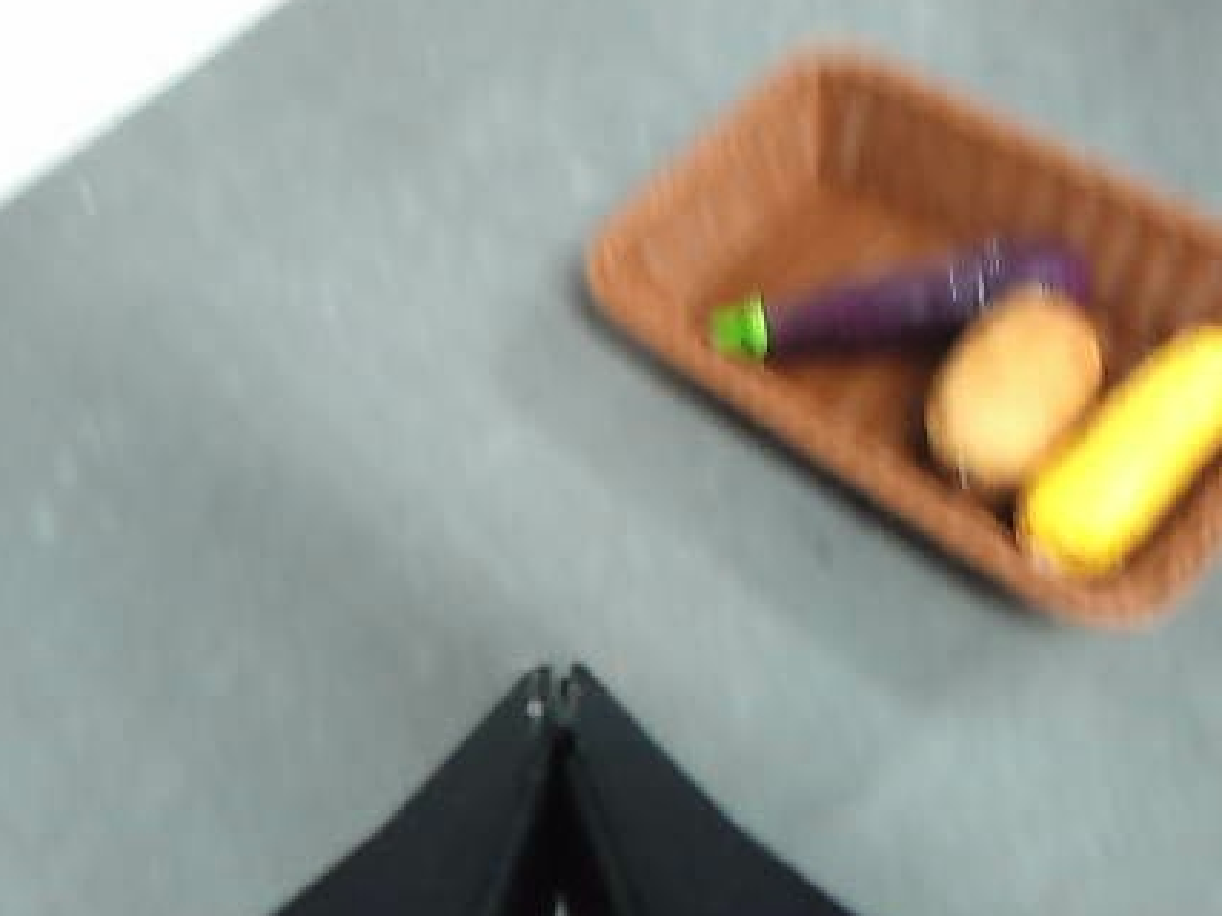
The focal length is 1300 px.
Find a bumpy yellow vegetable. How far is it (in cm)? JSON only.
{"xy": [1103, 493], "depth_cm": 51.8}
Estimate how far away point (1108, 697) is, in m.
0.531
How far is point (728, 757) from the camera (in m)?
0.537
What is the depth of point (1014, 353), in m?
0.561
